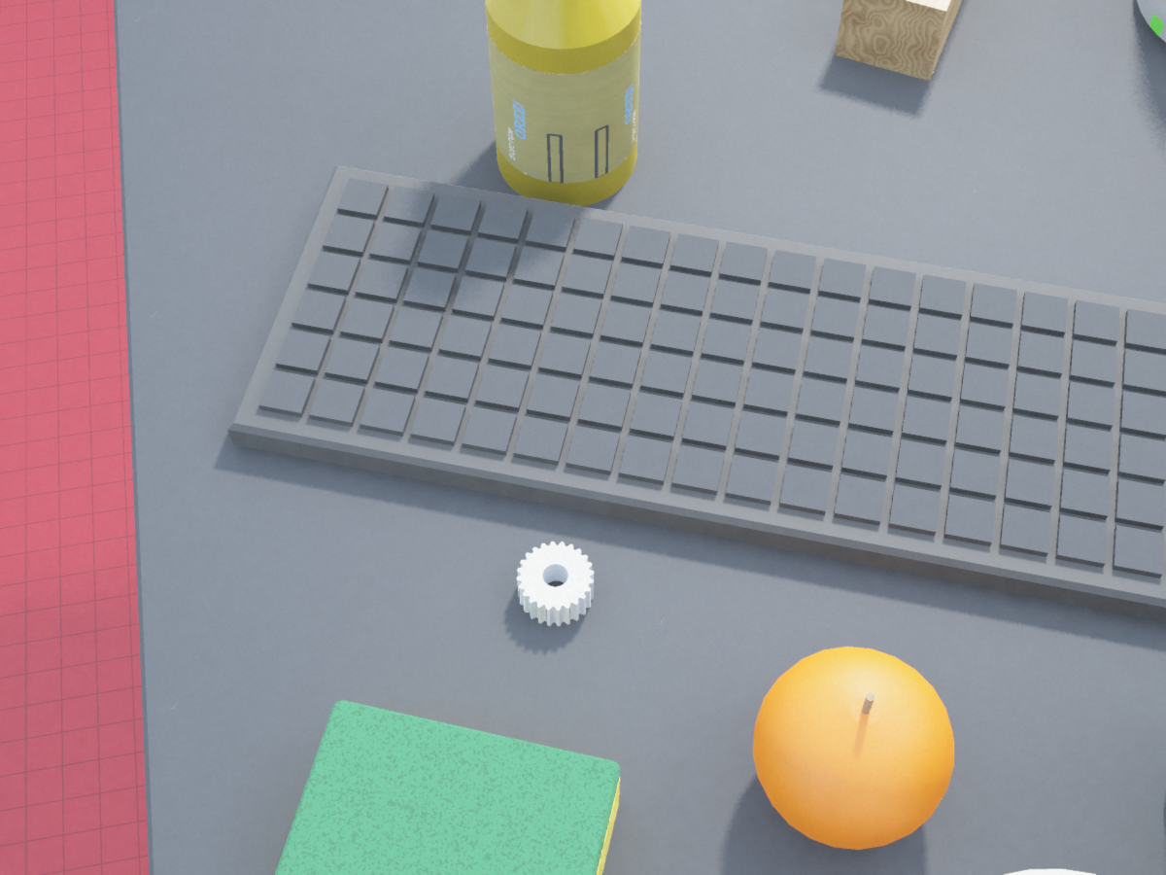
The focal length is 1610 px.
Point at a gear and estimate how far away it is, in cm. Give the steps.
Location: (552, 570)
Edges: (555, 544), (555, 621)
Size in the image = 621 - 544 = 77 px
True size: about 2.6 cm
Distance from the camera = focal length * true size / size in the image = 1610 * 2.6 / 77 = 54.4 cm
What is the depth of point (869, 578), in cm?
56.0
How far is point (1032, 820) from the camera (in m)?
0.513
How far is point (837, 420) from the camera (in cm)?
57.6
